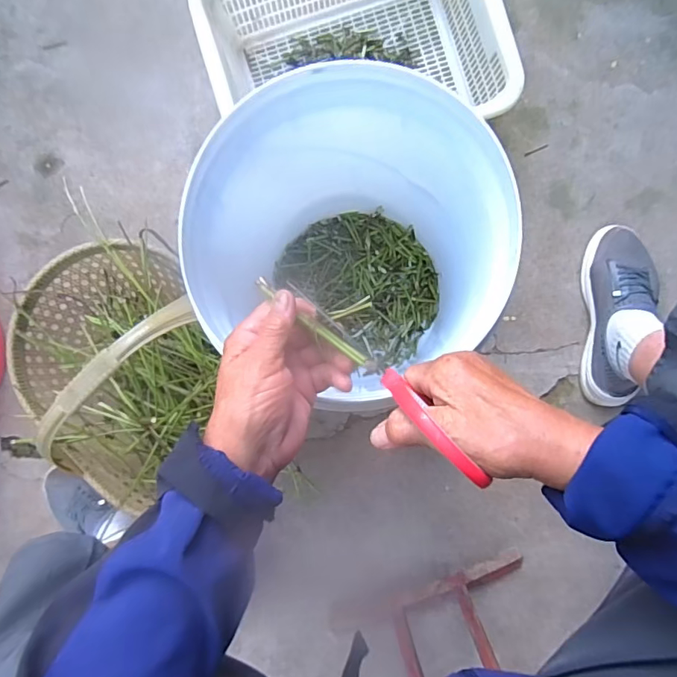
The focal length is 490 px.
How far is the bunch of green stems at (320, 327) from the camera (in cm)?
35.4
